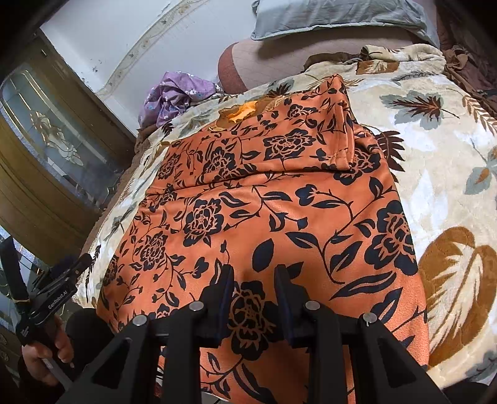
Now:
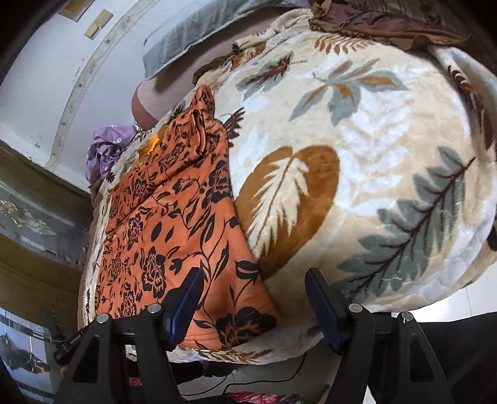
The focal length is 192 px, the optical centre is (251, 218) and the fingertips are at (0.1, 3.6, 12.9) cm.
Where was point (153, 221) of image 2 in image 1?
[253, 230]
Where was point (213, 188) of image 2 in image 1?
[395, 243]
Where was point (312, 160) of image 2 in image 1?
[485, 263]
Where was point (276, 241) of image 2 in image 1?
[443, 341]
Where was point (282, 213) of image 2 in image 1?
[459, 314]
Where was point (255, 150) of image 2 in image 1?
[434, 211]
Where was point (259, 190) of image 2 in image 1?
[441, 273]
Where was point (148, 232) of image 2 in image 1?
[242, 246]
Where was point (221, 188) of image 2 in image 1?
[410, 253]
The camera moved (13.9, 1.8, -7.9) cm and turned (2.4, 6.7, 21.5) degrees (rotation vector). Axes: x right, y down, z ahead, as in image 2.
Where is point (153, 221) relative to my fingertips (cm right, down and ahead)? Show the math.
In image 1: (253, 230)
Lens distortion: too large to triangulate
Depth: about 26.9 cm
Right of the camera: about -15.2 cm
Down from the camera: about 0.4 cm
From the fingertips = (right, down, depth) - fingertips = (-15.2, 0.4, 26.9) - (0.1, 3.6, 12.9) = (-15.3, -3.2, 14.0) cm
If I closed now, would that point be between the fingertips? no
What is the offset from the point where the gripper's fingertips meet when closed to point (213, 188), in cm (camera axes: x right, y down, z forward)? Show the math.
In image 1: (395, 243)
Lens distortion: too large to triangulate
Depth: about 20.7 cm
Right of the camera = (x - centre x) * depth / focal length = (213 - 251) * 20.7 / 192 = -4.1 cm
Down from the camera = (y - centre y) * depth / focal length = (188 - 218) * 20.7 / 192 = -3.2 cm
From the fingertips = (right, down, depth) - fingertips = (-4.1, -3.2, 20.7) - (0.1, 3.6, 12.9) = (-4.2, -6.8, 7.8) cm
If I closed now, would that point be between the fingertips? no
